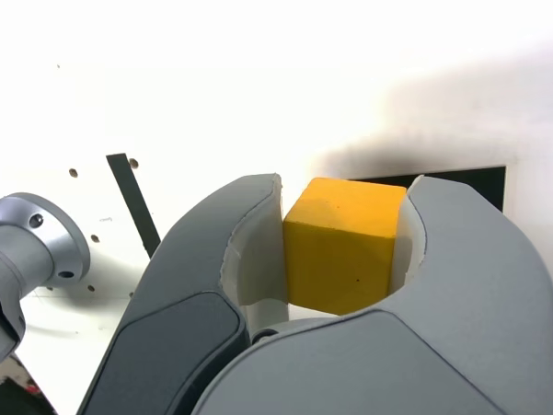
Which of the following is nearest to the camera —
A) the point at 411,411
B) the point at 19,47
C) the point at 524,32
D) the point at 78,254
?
the point at 411,411

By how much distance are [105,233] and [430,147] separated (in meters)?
0.28

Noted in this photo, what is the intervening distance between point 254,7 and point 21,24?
17.5 centimetres

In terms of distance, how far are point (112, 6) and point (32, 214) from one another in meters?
0.20

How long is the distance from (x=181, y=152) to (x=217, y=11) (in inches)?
3.98

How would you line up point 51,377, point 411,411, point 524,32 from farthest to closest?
point 51,377
point 524,32
point 411,411

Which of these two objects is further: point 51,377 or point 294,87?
point 51,377

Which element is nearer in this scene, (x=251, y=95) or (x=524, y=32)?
(x=524, y=32)

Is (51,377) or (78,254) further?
(51,377)

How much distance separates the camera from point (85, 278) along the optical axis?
37.1 centimetres

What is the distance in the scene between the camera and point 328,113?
0.23 metres

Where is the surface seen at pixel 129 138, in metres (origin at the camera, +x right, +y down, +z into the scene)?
(-0.114, -0.054, 0.279)

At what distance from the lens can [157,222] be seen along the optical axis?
31.1cm

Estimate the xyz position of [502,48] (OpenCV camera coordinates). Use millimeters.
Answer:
(123, -87, 194)

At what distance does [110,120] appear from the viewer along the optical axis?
27.6 cm

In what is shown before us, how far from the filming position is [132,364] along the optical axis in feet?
0.21

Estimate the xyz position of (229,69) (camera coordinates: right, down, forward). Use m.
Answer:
(-0.031, -0.090, 0.236)

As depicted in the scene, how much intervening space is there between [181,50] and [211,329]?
0.713 feet

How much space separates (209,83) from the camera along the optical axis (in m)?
0.24

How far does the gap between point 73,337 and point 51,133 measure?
0.26m

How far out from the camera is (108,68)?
0.26m

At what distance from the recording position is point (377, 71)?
21.4 cm

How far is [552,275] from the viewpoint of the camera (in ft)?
0.81
